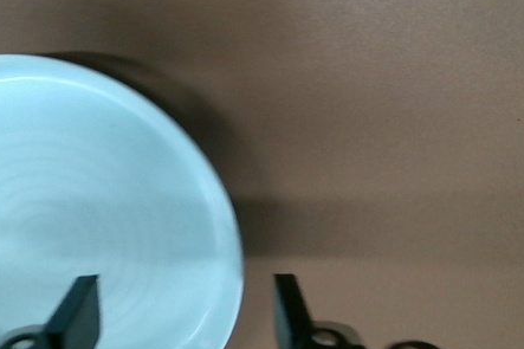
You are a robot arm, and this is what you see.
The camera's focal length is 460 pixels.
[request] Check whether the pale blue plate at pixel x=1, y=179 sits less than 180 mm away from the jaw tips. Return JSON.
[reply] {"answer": true}
